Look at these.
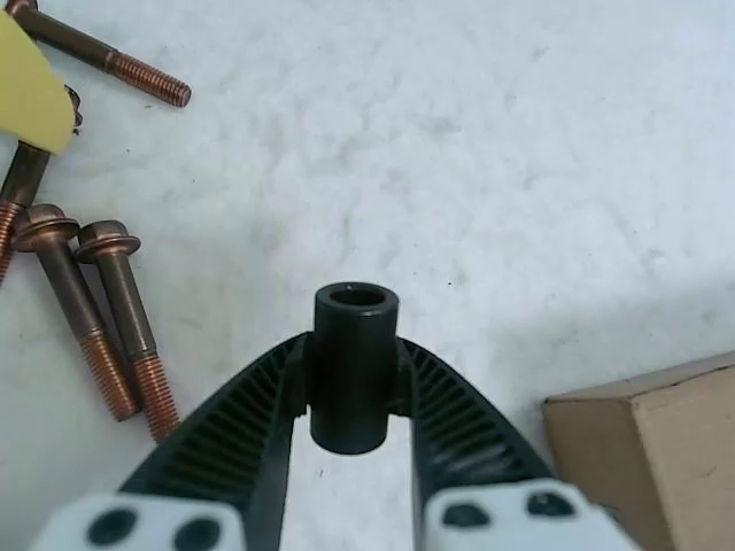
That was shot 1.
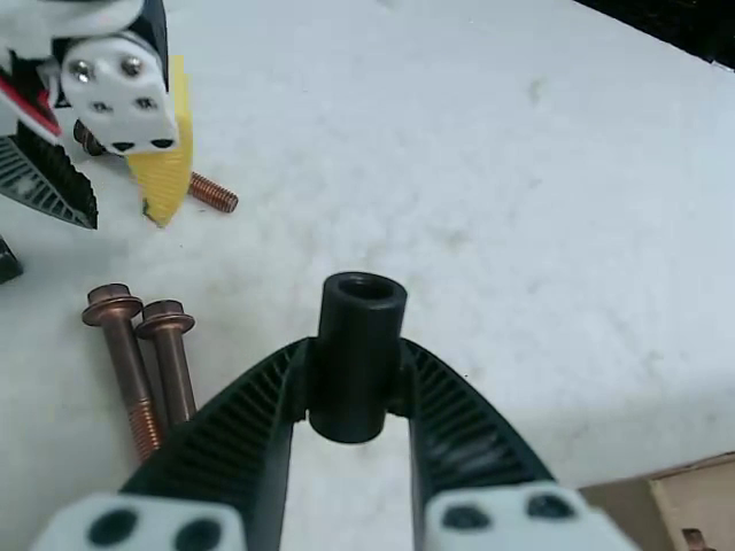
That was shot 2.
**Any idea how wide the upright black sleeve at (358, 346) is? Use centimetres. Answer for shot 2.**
Roughly 2.1 centimetres

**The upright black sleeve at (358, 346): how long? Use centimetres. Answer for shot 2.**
Roughly 4.2 centimetres

